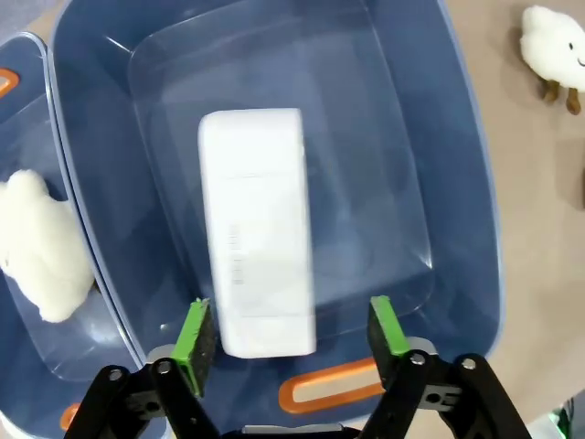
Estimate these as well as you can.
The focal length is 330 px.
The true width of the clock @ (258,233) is 5.2 centimetres.
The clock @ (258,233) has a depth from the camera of 16.4 centimetres.
